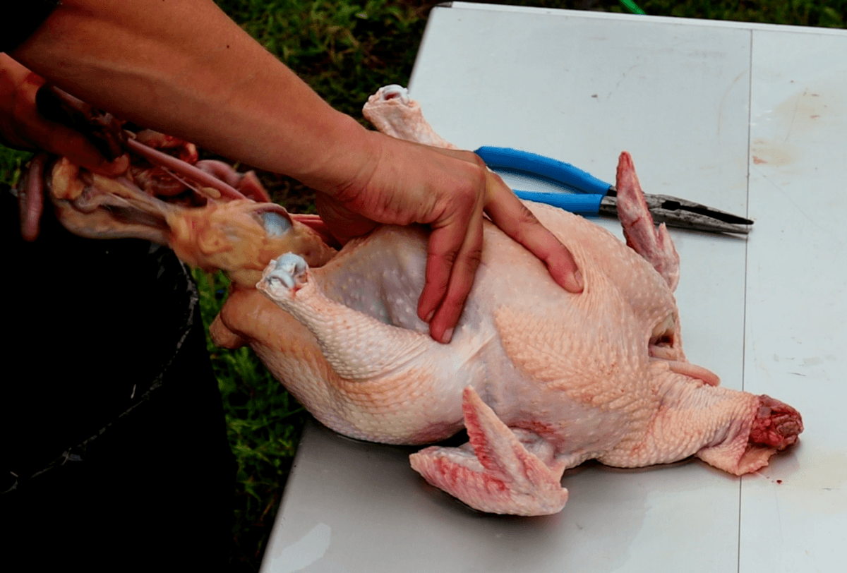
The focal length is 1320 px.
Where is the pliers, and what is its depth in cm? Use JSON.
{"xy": [606, 192], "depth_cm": 100.4}
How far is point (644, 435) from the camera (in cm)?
83.9
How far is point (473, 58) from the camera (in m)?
1.155
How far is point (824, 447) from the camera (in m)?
0.849
